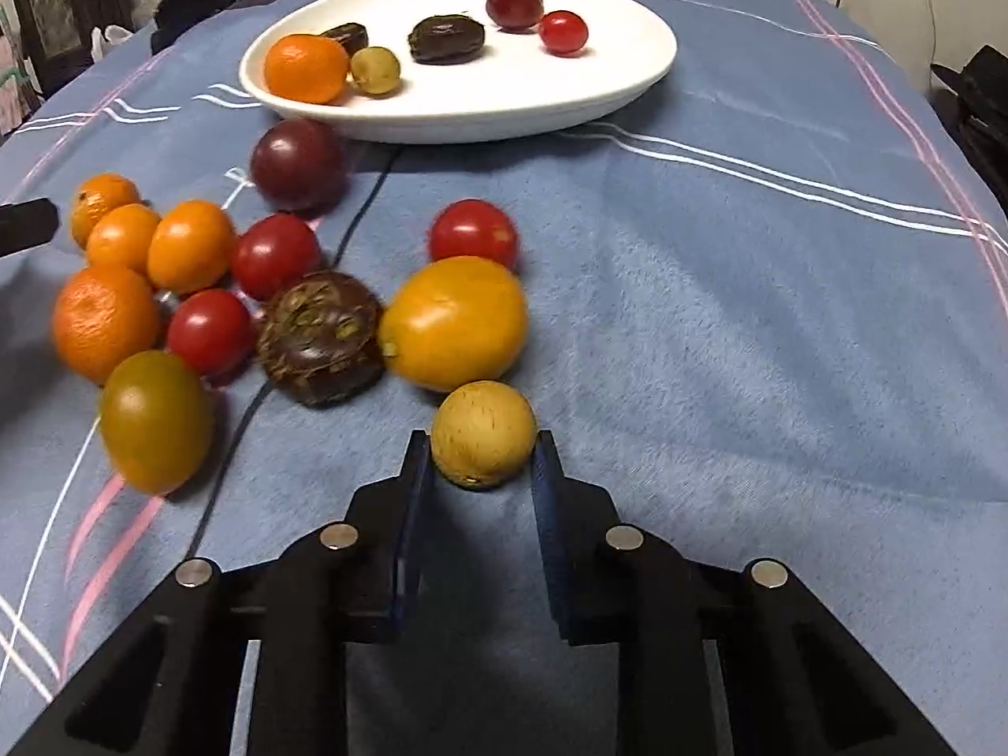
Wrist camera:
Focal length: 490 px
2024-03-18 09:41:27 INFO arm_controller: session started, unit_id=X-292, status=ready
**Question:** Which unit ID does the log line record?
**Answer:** X-292

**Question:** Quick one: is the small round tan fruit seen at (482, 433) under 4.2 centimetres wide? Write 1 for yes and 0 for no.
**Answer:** 1

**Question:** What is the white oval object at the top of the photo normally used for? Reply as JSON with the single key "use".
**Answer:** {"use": "holding or serving food"}

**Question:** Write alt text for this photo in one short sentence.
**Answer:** A black gripper holds a small round tan fruit near other colourful fruits and a white plate on a blue cloth.

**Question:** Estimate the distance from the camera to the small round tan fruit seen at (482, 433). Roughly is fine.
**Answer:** Estimated at 11 centimetres.

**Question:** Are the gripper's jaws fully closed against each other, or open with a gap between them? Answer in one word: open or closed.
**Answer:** Open

